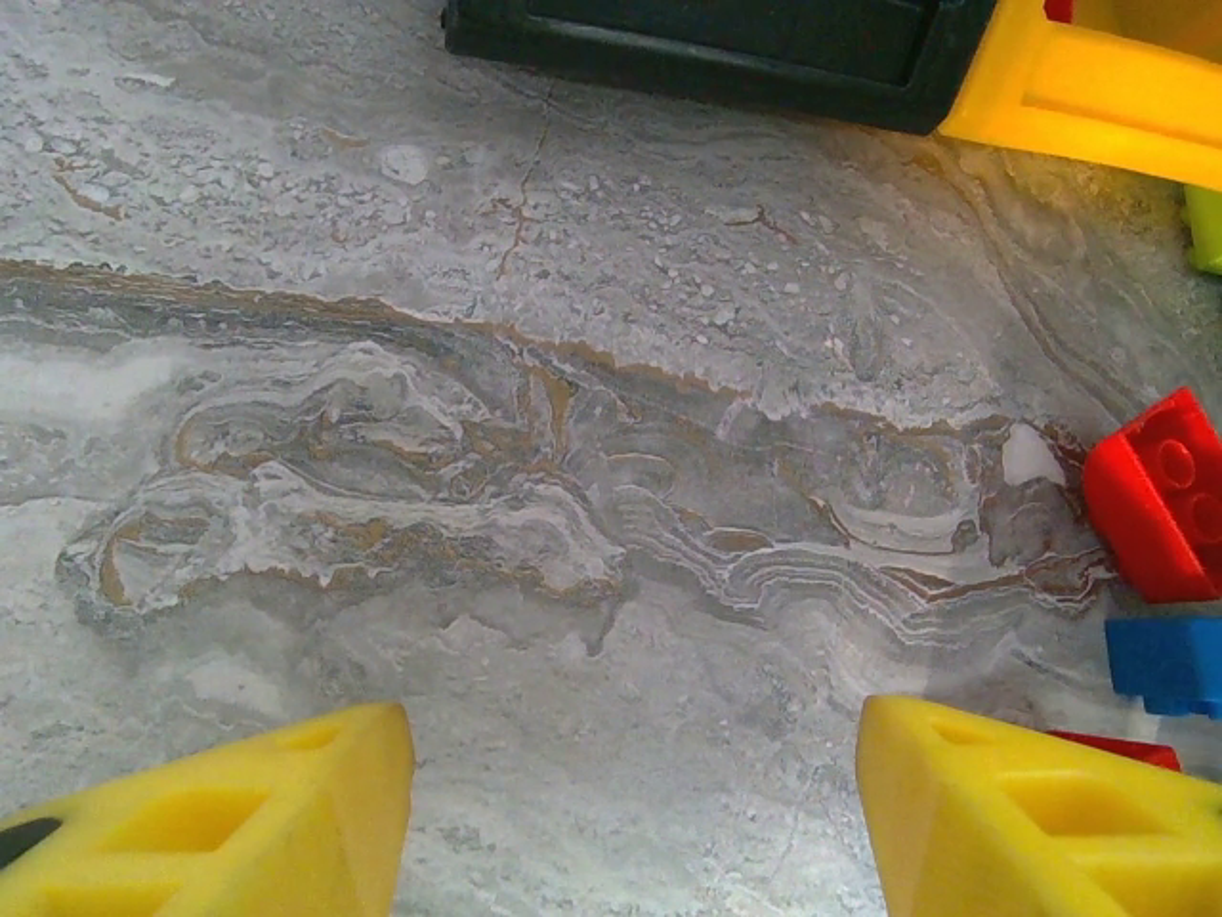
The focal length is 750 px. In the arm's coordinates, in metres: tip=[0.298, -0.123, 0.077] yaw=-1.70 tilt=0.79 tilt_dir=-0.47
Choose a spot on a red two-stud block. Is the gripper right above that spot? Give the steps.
Red two-stud block: at (1152, 478)
Where the gripper would land: (531, 717)
Gap right in the image ≈ 0.155 m
Gap up in the image ≈ 0.056 m
Image right, in the arm's axes = (cos(yaw), sin(yaw)) = (cos(-1.70), sin(-1.70)) = (-0.129, -0.992)
Image up, in the arm's axes = (-sin(yaw), cos(yaw)) = (0.992, -0.129)
Move = gap right × image right + gap up × image up = 0.155 × (-0.129, -0.992) + 0.056 × (0.992, -0.129) = (0.036, -0.161) m
Goal = tip + move = (0.298, -0.123) + (0.036, -0.161) = (0.334, -0.284) m
Distance to move = √(0.036² + (-0.161)²) = 0.165 m
Lined up (within 0.02 m)? 0.165 ≥ 0.02, so no
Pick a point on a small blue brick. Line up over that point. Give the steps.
Small blue brick: at (1165, 660)
Where the gripper would land: (531, 717)
Gap right in the image ≈ 0.157 m
Gap up in the image ≈ 0.012 m
Image right, in the arm's axes = (cos(yaw), sin(yaw)) = (cos(-1.70), sin(-1.70)) = (-0.129, -0.992)
Image up, in the arm's axes = (-sin(yaw), cos(yaw)) = (0.992, -0.129)
Move = gap right × image right + gap up × image up = 0.157 × (-0.129, -0.992) + 0.012 × (0.992, -0.129) = (-0.008, -0.157) m
Goal = tip + move = (0.298, -0.123) + (-0.008, -0.157) = (0.290, -0.280) m
Distance to move = √((-0.008)² + (-0.157)²) = 0.157 m
Lined up already (within 0.02 m)? 0.157 ≥ 0.02, so no
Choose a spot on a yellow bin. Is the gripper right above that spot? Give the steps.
Yellow bin: at (1117, 86)
Where the gripper would land: (531, 717)
Gap right in the image ≈ 0.137 m
Gap up in the image ≈ 0.153 m
Image right, in the arm's axes = (cos(yaw), sin(yaw)) = (cos(-1.70), sin(-1.70)) = (-0.129, -0.992)
Image up, in the arm's axes = (-sin(yaw), cos(yaw)) = (0.992, -0.129)
Move = gap right × image right + gap up × image up = 0.137 × (-0.129, -0.992) + 0.153 × (0.992, -0.129) = (0.134, -0.156) m
Goal = tip + move = (0.298, -0.123) + (0.134, -0.156) = (0.432, -0.279) m
Distance to move = √(0.134² + (-0.156)²) = 0.206 m
Lined up (within 0.02 m)? 0.206 ≥ 0.02, so no
